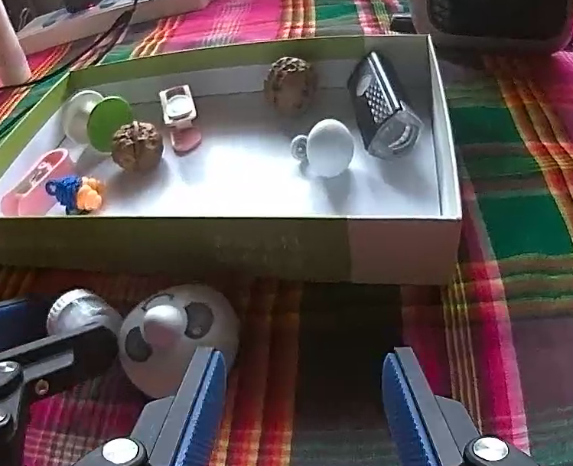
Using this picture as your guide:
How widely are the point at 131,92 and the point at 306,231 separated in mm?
202

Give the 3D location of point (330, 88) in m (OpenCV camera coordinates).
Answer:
(0.026, -0.087, 0.273)

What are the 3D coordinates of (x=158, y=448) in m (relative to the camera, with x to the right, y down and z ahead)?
(-0.024, 0.040, 0.080)

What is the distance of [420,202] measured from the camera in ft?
0.650

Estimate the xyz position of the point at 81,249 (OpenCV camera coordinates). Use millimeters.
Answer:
(-88, 7, 189)

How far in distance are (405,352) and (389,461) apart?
43 mm

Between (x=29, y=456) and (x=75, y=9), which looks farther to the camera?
(x=75, y=9)

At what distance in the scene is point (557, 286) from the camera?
0.158 m

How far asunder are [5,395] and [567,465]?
165mm

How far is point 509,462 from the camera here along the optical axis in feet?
0.230

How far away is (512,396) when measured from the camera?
0.440 ft

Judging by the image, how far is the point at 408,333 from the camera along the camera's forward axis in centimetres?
15.8

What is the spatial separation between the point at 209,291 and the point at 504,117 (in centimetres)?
18.4

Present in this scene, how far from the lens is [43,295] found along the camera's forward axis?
0.648 feet

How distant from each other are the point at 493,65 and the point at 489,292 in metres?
0.183

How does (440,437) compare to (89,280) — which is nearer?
(440,437)

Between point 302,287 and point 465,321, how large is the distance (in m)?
0.062

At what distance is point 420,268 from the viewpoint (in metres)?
0.162

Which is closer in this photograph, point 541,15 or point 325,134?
point 325,134

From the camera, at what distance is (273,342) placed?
0.541ft

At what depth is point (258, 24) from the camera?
379mm

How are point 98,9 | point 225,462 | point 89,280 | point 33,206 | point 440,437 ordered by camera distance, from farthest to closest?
point 98,9 > point 33,206 > point 89,280 > point 225,462 > point 440,437

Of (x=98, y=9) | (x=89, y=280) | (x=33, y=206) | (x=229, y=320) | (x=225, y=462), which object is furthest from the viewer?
(x=98, y=9)
